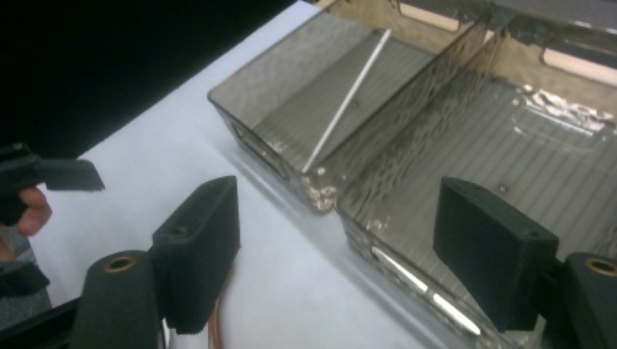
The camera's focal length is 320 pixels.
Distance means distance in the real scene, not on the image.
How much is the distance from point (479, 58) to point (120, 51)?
666 millimetres
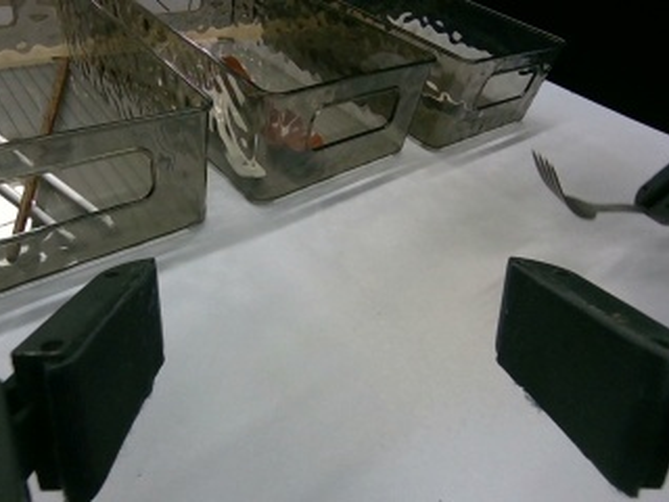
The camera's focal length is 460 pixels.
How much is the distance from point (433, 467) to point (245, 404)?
82 millimetres
